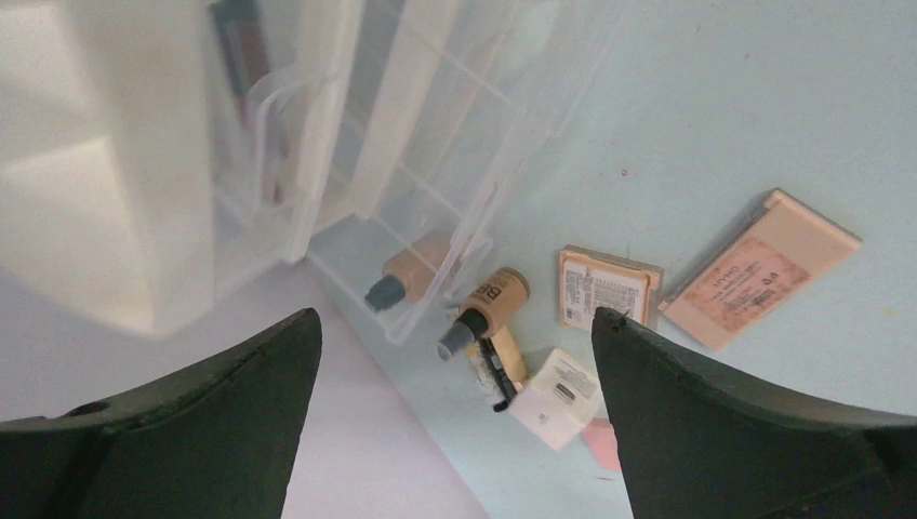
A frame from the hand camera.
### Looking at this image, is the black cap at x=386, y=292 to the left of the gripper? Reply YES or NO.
YES

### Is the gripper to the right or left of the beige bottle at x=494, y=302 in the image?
left

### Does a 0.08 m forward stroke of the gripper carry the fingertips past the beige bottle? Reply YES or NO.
NO

